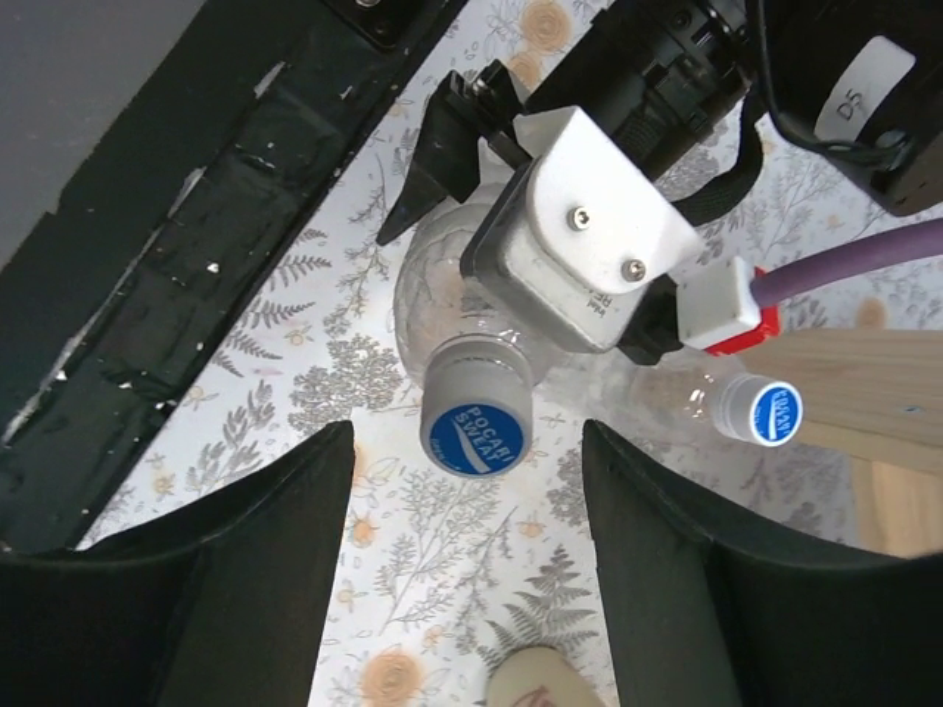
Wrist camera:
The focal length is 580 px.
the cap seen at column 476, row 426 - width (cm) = 2.9
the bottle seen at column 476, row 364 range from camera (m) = 0.160
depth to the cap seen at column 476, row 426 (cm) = 14.9
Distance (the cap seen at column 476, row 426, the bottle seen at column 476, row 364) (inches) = 0.8
